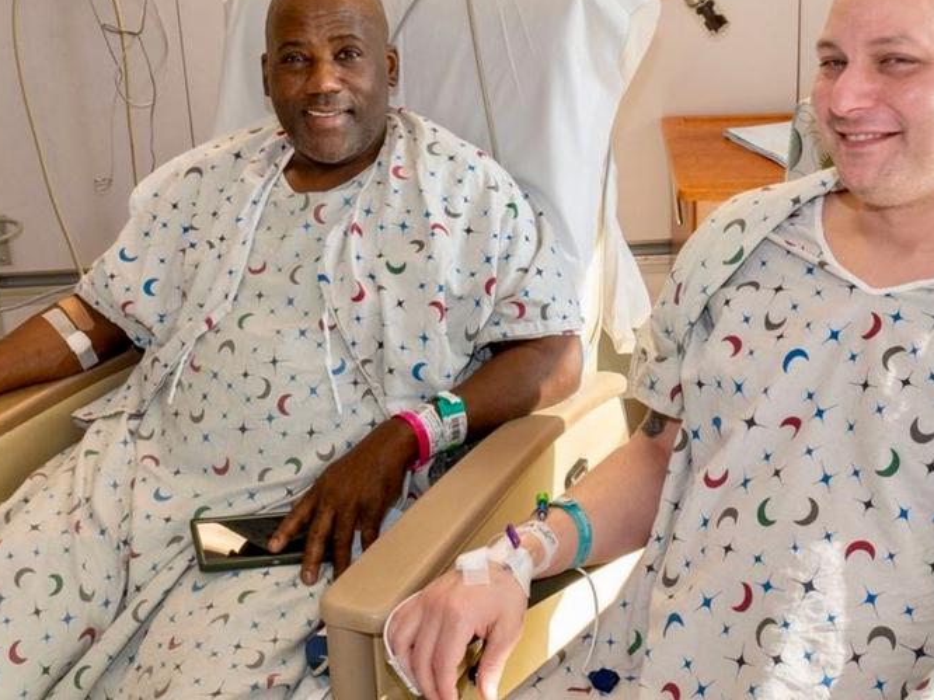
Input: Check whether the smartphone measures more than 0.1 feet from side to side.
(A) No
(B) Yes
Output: (B)
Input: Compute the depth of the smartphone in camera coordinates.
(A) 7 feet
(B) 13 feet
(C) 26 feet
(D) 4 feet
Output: (A)
